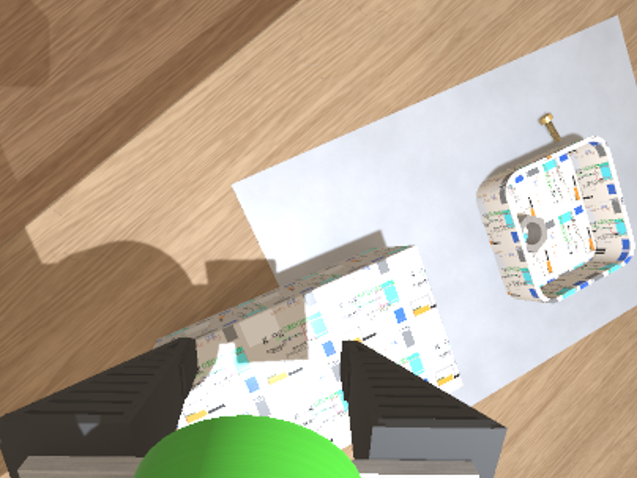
Only counting the approach direction, the spot at pixel (278,407) is forward of the fingertip plane by 8.0 cm.
The approach-axis offset between the TCP and the tray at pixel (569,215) is 26.8 cm.
The side-to-side move that centers the gripper on the box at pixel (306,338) is 1.7 cm to the right.
To be level with the nut, the gripper must still advance 24.4 cm.
Along the camera's viewing axis, the box is 28.8 cm out.
